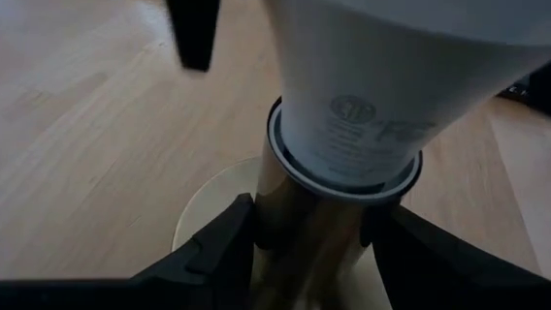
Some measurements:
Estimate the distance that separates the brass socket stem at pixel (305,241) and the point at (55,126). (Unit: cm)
approximately 14.7 centimeters

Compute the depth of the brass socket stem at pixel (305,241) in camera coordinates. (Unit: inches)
approximately 3.5 inches

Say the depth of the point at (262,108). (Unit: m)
approximately 0.196 meters

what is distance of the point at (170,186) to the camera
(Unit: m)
approximately 0.149 meters

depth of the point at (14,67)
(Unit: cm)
approximately 18.7 centimeters

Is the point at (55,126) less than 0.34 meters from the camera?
yep

